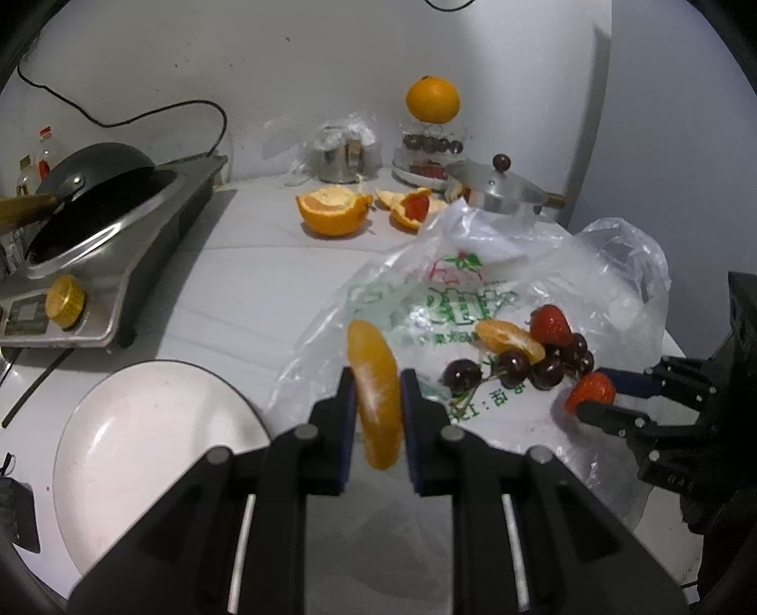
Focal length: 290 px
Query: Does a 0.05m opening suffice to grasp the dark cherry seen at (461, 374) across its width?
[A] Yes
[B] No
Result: A
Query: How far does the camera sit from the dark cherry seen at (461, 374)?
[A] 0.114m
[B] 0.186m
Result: B
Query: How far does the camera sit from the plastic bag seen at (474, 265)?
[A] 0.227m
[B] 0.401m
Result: A
